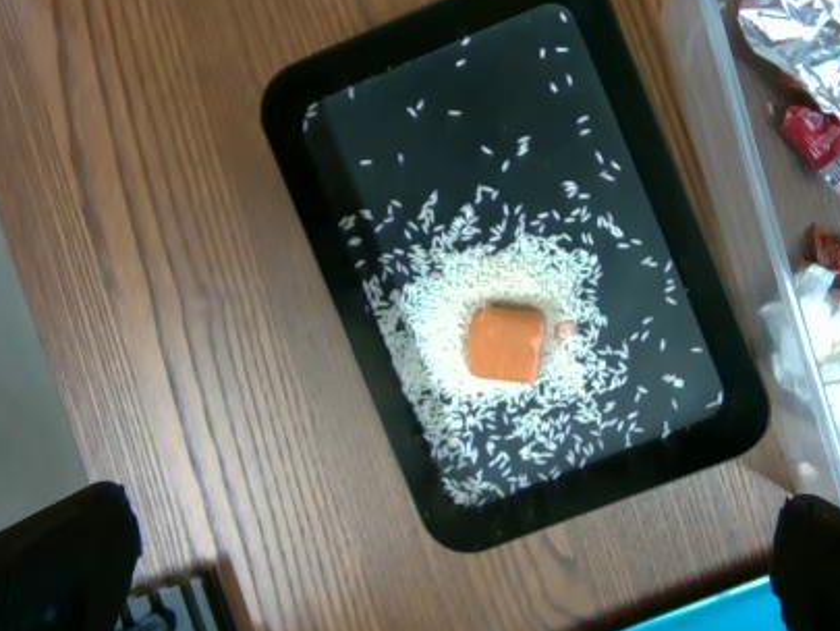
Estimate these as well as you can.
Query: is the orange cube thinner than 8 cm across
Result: Yep
